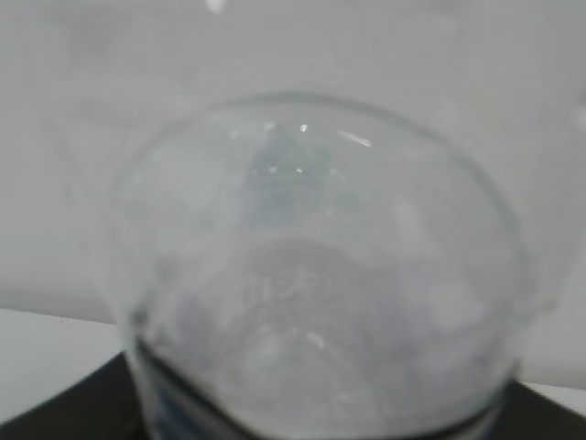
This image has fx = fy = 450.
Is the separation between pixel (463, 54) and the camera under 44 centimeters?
Yes

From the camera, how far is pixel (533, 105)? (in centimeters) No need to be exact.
About 20 centimeters

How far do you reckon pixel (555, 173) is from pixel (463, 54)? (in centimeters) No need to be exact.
About 8 centimeters

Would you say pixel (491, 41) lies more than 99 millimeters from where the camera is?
Yes

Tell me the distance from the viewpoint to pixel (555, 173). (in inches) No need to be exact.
About 9 inches

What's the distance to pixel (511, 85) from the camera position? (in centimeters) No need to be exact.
About 20 centimeters

